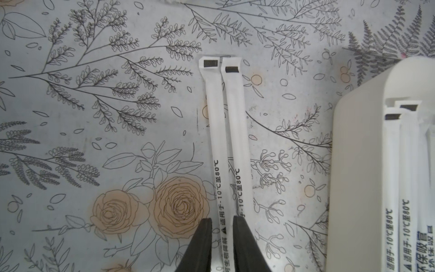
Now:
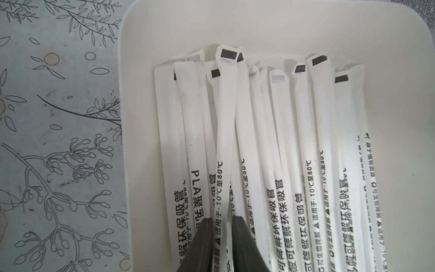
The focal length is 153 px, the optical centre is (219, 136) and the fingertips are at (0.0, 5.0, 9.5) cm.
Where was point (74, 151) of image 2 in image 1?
[263, 161]
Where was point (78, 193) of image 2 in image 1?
[261, 197]
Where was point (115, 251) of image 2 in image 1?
[282, 255]
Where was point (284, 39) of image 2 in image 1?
out of view
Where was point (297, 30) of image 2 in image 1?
out of view
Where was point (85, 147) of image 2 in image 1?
[271, 159]
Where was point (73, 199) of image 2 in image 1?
[258, 202]
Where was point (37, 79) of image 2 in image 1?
[245, 95]
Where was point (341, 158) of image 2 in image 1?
out of view
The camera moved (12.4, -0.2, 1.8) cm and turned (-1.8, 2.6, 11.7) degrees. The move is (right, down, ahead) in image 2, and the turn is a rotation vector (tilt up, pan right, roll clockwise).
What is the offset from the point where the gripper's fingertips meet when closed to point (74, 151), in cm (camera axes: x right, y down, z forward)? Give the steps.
In image 1: (263, 161)
Lens distortion: small
Corrected for the turn = (263, 161) rotated by (1.8, -2.6, -11.7) degrees = (259, 147)
Parallax in x = 259 − 74 = 185 px
Pixels from centre = 259 − 219 = 40 px
Depth = (focal length × move right − pixels from centre × move ahead) / parallax = (153 × 12.4 − 40 × 1.8) / 185 = (1897.2 − 72) / 185 = 1825.2 / 185 = 9.9 cm
Right of the camera = (x − centre x) × depth / focal length = (74 − 219) × 9.9 / 153 = -9.4 cm
Down from the camera = (y − centre y) × depth / focal length = (151 − 136) × 9.9 / 153 = 1.0 cm
From the fingertips = (right, down, depth) − fingertips = (-9.4, 1.0, 9.9) − (0.0, 5.0, 9.5) = (-9.4, -4.0, 0.4) cm
Is that point where the fingertips would close? no
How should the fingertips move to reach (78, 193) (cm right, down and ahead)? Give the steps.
In image 1: (261, 197)
Lens distortion: small
Corrected for the turn = (261, 197) rotated by (1.8, -2.6, -11.7) degrees = (264, 182)
Parallax in x = 264 − 78 = 186 px
Pixels from centre = 264 − 219 = 45 px
Depth = (focal length × move right − pixels from centre × move ahead) / parallax = (153 × 12.4 − 45 × 1.8) / 186 = (1897.2 − 81) / 186 = 1816.2 / 186 = 9.8 cm
Right of the camera ≈ -9.1 cm
Down from the camera ≈ 3.4 cm
From the fingertips = (right, down, depth) − fingertips = (-9.1, 3.4, 9.8) − (0.0, 5.0, 9.5) = (-9.1, -1.6, 0.3) cm
Is that point where the fingertips would close? no
